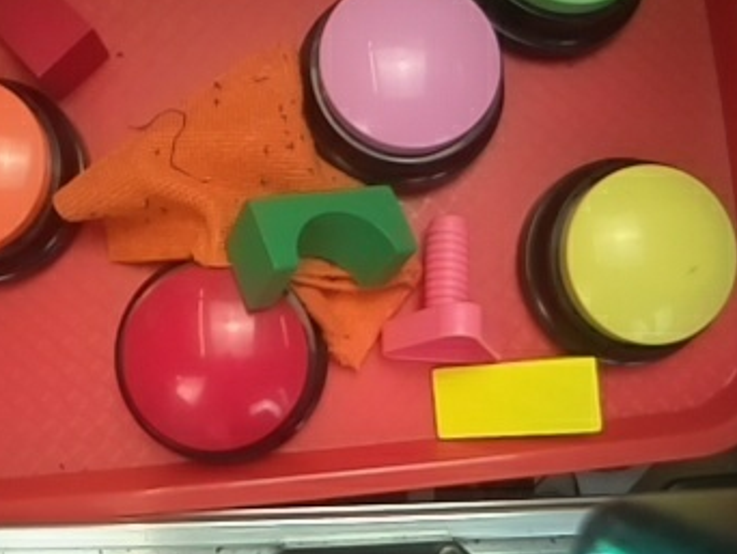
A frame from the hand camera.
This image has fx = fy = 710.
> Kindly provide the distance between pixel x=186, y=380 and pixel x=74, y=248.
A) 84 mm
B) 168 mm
A
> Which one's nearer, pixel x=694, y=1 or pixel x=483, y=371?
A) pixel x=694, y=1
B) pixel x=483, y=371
B
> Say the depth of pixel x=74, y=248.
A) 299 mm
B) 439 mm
A
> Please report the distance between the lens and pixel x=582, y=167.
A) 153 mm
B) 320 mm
B
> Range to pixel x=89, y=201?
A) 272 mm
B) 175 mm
A
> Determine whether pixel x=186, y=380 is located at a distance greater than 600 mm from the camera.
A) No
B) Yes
A
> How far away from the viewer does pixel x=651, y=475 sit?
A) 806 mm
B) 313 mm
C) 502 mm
B
